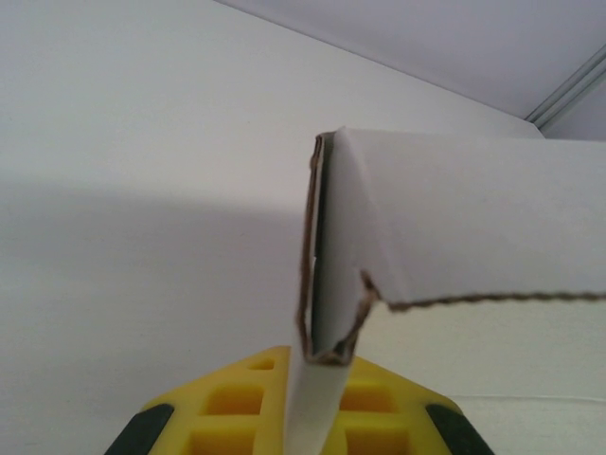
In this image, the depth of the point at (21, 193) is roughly 8.2in.
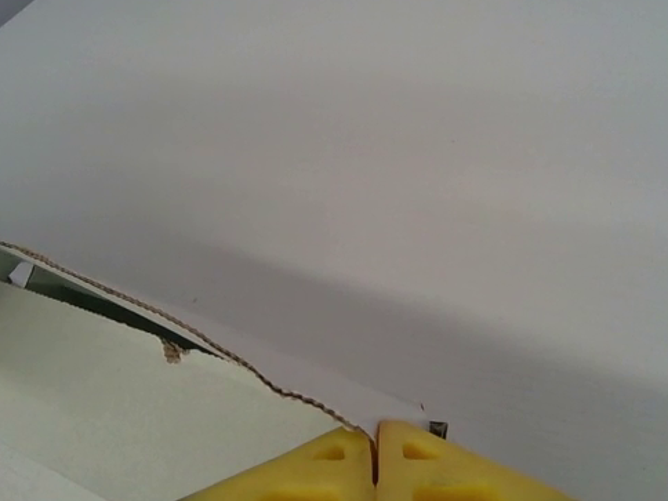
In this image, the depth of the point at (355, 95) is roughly 13.7in.
